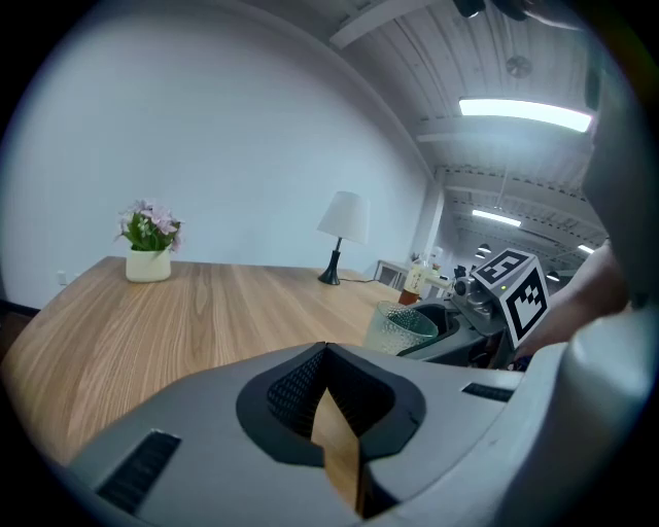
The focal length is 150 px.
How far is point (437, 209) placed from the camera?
8.461ft

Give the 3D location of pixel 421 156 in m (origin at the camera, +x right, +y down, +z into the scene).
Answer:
(1.458, -1.615, 1.931)

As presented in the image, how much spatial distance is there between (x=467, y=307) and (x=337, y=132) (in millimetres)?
1549

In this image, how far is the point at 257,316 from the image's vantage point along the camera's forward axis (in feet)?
1.003

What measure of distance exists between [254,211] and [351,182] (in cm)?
95.6

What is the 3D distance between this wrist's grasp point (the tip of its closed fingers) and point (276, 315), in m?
0.261

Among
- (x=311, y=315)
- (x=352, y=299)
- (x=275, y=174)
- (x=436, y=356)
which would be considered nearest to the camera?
(x=436, y=356)

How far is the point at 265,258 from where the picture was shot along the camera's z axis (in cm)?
116.0

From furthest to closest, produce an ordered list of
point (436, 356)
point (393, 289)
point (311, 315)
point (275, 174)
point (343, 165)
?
point (343, 165) > point (275, 174) > point (393, 289) > point (311, 315) > point (436, 356)

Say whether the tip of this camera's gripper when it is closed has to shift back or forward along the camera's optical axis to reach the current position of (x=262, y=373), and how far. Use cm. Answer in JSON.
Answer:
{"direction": "back", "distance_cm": 5.0}

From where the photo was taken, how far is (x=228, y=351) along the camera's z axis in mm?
198

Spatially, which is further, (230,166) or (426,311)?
(230,166)

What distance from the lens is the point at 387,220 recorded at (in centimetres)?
201.3

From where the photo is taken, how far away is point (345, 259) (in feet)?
5.672

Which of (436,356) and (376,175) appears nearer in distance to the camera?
(436,356)

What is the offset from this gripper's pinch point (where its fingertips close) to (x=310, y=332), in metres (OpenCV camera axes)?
(-0.044, 0.096, 0.193)

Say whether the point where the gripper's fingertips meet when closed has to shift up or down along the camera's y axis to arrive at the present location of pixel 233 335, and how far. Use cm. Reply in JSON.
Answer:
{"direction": "down", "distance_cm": 7.8}

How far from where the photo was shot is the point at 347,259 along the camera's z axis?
1.756 metres

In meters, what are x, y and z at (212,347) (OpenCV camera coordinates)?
(-0.181, 0.137, 0.193)

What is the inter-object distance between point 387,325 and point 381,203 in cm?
194.4

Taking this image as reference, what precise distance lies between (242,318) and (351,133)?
1.673 meters

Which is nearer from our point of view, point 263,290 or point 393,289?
point 263,290

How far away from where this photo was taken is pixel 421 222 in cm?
272.9

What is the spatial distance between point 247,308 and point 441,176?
3.703 meters

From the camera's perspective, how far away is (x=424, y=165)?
6.929 feet

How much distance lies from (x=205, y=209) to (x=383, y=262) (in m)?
2.067

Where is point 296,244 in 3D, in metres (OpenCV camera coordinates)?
(-0.267, -0.137, 1.288)
